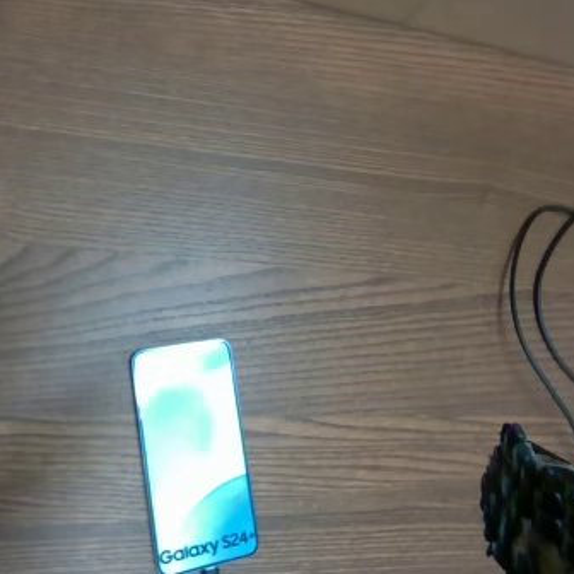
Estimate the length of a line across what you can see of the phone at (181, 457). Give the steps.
Real size ≈ 7.3 cm
Endpoints: (145, 463), (243, 449)
Apparent size = √((243 - 145)² + (463 - 449)²) = 99 px
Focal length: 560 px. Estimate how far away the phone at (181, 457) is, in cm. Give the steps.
Distance from the camera = focal length × real size / apparent size = 560 × 7.3 / 99 = 41.3 cm
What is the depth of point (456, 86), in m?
0.56
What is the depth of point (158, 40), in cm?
46.9
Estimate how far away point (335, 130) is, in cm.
50.5
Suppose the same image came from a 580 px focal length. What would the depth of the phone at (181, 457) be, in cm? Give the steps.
Distance from the camera = focal length × real size / apparent size = 580 × 7.3 / 99 = 42.8 cm
